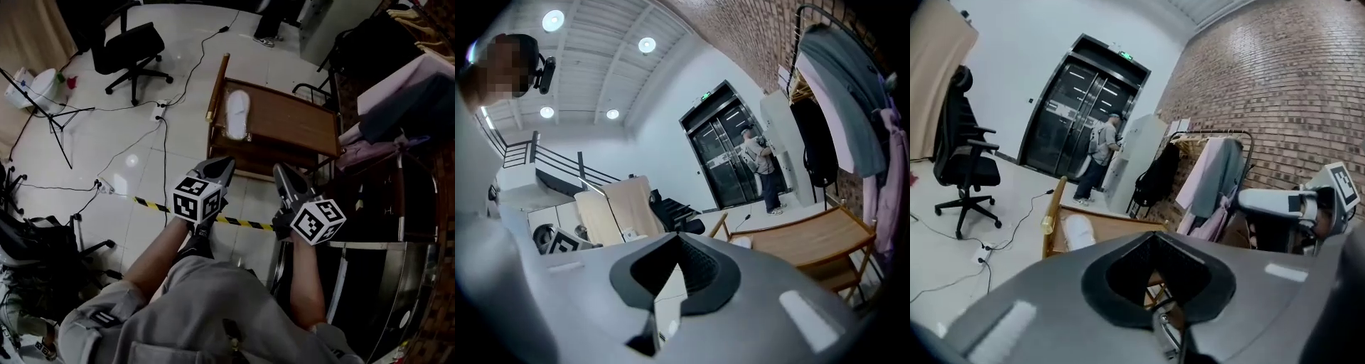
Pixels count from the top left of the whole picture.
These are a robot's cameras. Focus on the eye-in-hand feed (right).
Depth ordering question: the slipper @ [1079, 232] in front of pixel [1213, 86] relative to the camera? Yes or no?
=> yes
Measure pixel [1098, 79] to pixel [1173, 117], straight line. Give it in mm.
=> roughly 1977 mm
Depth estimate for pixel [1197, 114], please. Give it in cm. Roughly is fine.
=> roughly 150 cm
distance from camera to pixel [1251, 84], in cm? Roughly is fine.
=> roughly 81 cm
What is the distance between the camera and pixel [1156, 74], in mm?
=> roughly 2538 mm
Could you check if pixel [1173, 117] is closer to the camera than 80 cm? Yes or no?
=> no
